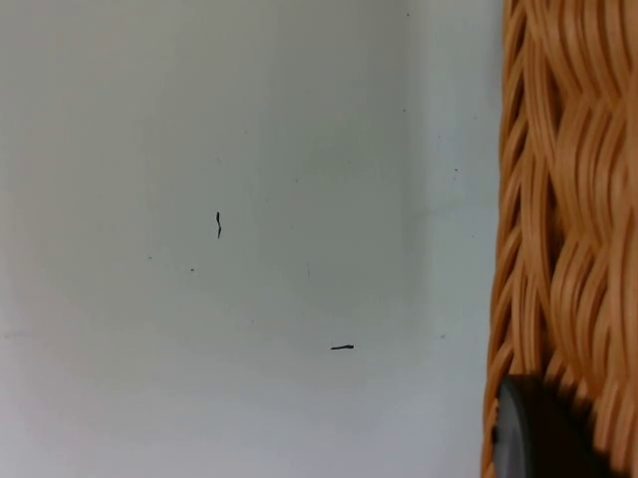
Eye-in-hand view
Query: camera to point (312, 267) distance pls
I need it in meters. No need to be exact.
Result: 0.34 meters
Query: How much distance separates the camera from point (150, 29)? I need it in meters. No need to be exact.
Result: 0.30 meters
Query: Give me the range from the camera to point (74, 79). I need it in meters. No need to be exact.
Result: 0.29 meters
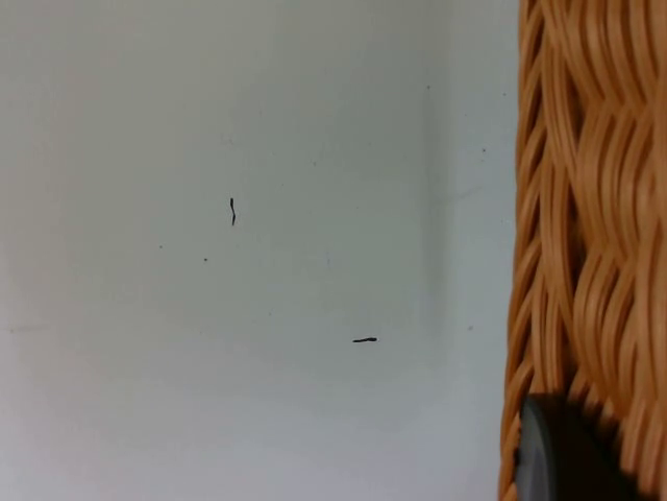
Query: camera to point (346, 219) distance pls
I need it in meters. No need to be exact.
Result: 0.34 meters
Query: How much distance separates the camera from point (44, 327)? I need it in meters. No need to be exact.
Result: 0.29 meters
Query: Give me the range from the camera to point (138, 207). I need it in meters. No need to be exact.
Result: 0.30 meters
